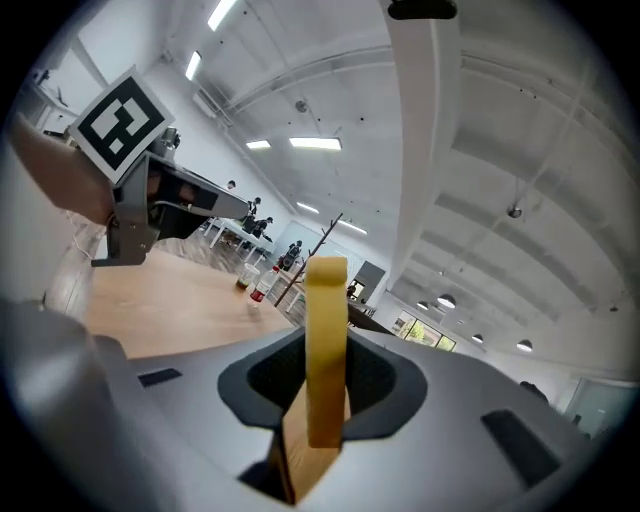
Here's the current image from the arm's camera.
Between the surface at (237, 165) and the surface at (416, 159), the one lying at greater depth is the surface at (237, 165).
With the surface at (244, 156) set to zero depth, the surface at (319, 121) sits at -1.93 m.
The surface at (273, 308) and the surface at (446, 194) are 3.74 m apart.
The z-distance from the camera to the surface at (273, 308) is 0.84 m.
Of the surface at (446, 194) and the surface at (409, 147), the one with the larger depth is the surface at (446, 194).
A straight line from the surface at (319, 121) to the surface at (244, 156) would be 3.52 m long.
